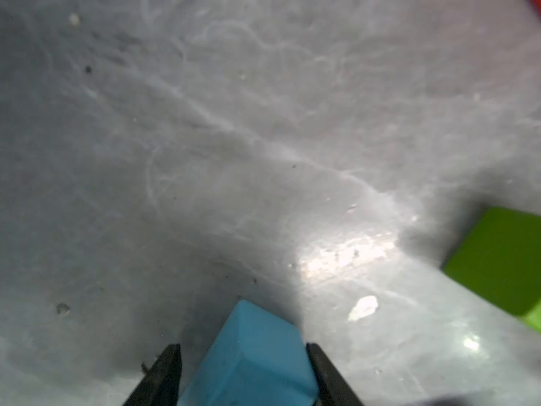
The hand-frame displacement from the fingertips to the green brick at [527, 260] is 8.3 cm to the right, 4.4 cm up and 0.2 cm back.
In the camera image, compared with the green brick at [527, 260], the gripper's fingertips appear lower.
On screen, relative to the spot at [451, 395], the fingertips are higher.
